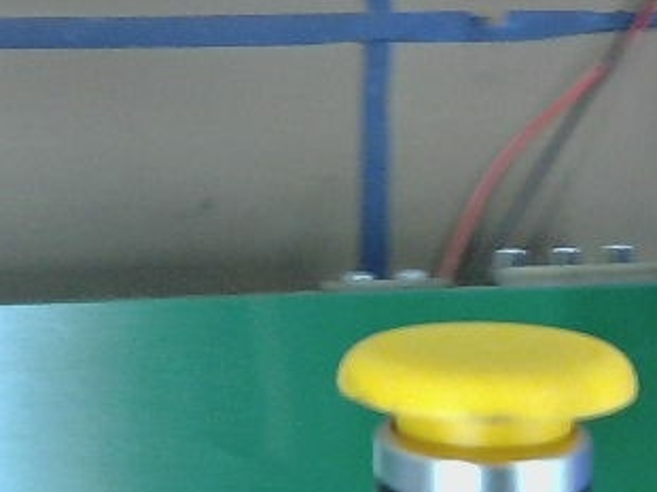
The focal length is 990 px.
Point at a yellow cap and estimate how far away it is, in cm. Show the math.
Location: (482, 387)
Edges: (340, 387), (636, 387)
Apparent size = 636 - 340 = 296 px
Actual size ≈ 4.4 cm
Depth = focal length × actual size / apparent size = 990 × 4.4 / 296 = 14.7 cm
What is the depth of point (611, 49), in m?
0.350
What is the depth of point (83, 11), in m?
0.346
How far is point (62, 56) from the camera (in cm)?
34.7
